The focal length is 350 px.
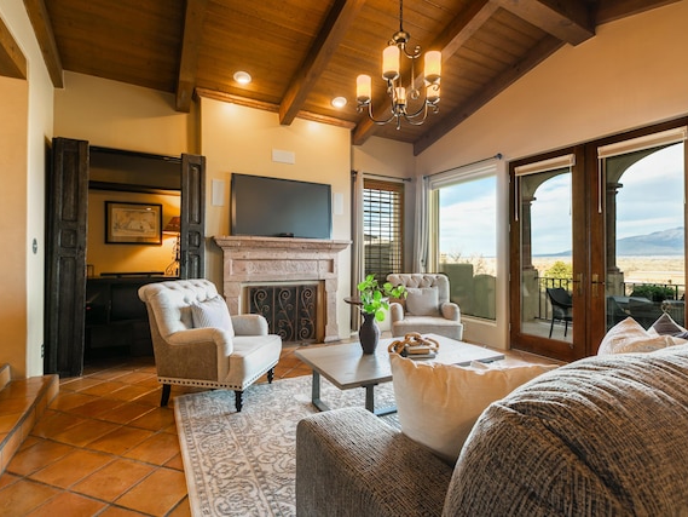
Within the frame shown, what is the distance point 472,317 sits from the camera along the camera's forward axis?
16.1ft

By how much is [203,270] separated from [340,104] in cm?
268

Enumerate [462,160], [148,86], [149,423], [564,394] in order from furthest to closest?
[462,160]
[148,86]
[149,423]
[564,394]

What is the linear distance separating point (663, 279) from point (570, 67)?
2.28m

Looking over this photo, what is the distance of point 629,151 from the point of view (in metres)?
3.35

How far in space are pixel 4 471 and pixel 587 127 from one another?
5.12 metres

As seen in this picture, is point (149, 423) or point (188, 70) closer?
point (149, 423)

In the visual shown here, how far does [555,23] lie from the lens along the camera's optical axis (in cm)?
337

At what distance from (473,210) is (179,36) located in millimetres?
4023

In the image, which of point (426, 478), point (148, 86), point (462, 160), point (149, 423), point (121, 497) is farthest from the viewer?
point (462, 160)

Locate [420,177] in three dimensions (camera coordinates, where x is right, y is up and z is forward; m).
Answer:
(1.18, 1.26, 5.52)

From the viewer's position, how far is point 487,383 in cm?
84

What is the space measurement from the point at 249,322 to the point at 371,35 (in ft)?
10.1

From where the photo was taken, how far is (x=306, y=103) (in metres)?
4.47

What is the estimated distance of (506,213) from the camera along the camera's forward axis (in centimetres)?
438

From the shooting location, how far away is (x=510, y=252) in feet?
14.3

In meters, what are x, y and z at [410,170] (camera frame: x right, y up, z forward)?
(1.06, 1.41, 5.66)

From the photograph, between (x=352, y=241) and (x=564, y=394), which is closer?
(x=564, y=394)

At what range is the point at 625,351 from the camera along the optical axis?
3.98 ft

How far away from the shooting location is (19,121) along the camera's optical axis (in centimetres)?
249

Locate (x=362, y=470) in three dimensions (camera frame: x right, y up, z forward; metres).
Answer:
(0.04, -0.51, 0.84)

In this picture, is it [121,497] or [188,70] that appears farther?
[188,70]

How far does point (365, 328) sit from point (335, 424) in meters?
1.53
